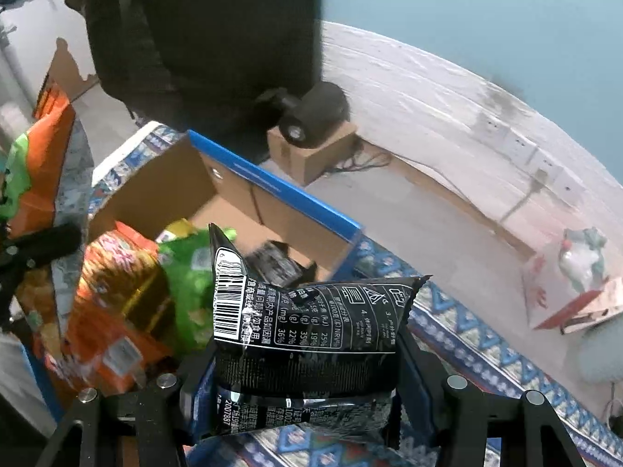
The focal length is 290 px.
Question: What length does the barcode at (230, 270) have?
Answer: 2.8 cm

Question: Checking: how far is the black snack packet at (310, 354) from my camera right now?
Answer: 8.8 cm

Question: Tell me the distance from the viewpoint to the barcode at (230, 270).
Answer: 8.9 cm

